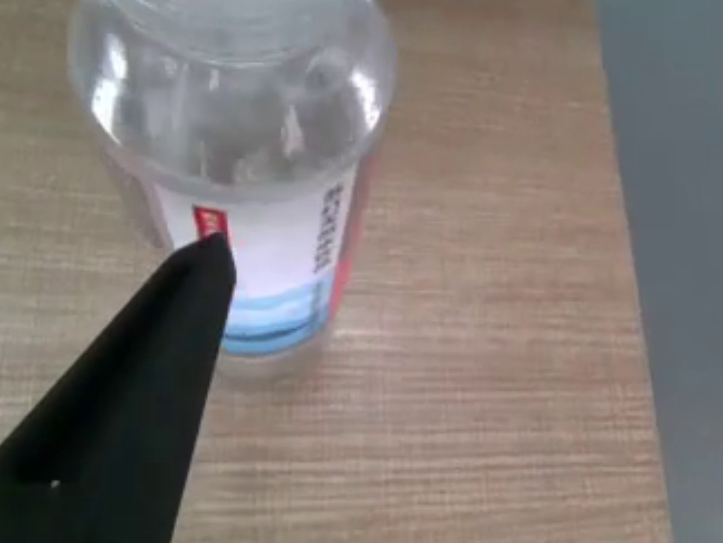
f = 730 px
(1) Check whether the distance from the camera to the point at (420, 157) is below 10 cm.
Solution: No
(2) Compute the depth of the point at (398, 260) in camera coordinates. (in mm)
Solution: 284 mm
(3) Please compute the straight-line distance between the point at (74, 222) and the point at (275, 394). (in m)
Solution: 0.094 m
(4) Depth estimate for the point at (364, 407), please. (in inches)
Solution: 10.4 in
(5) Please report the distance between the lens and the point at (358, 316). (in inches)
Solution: 10.8 in
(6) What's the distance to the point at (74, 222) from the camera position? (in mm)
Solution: 273 mm
